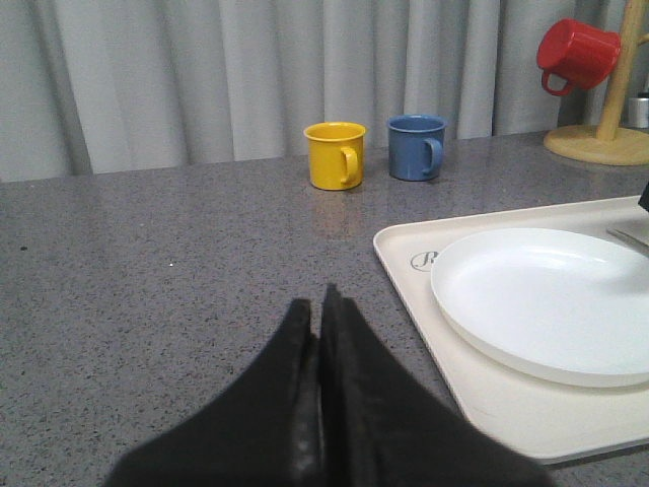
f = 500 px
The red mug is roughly 9.7 centimeters across.
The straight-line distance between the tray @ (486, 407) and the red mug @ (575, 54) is 49.5 centimeters.
